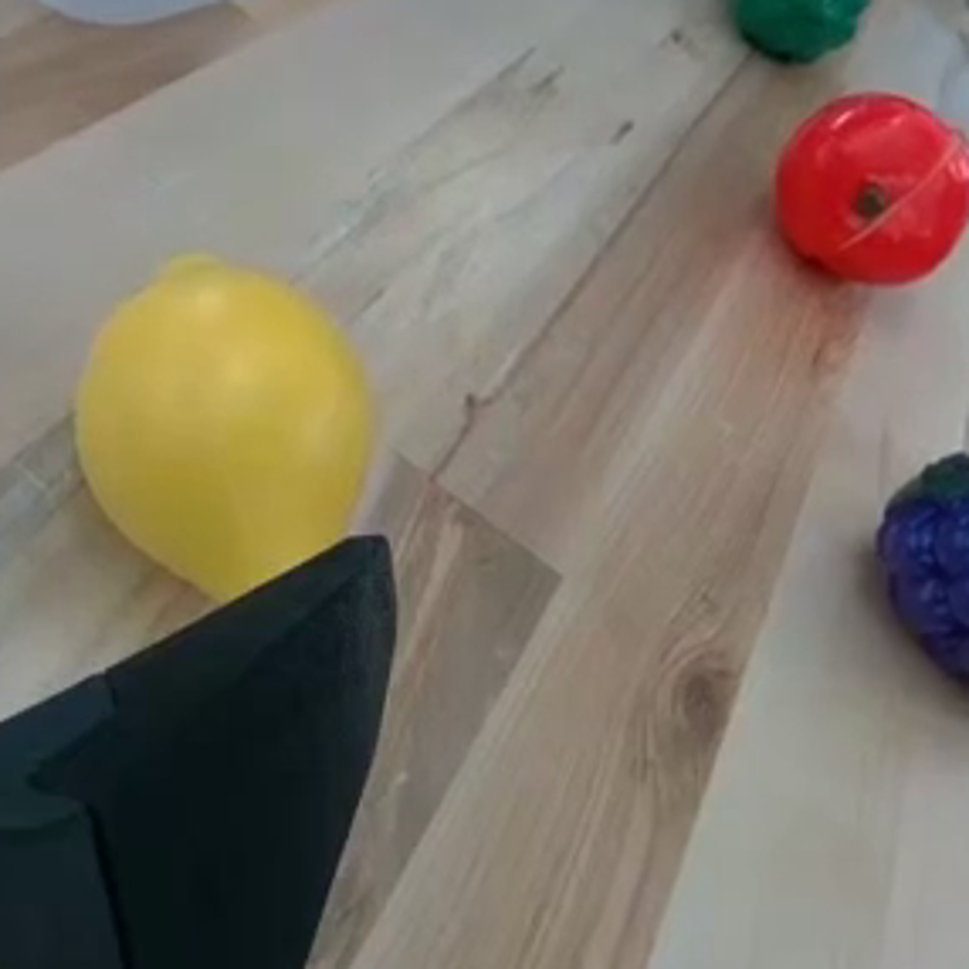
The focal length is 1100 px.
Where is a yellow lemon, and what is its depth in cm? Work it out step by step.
Position in the image: (225, 408)
Opposite edges: (113, 517), (339, 333)
Size in pixels = √((339 − 113)² + (517 − 333)²) = 291 px
Physical size ≈ 4.3 cm
Distance from the camera = focal length × physical size ÷ size in pixels = 1100 × 4.3 ÷ 291 = 16.3 cm
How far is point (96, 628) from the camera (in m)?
0.165
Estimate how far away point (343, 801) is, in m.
0.093
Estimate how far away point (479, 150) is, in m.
0.289
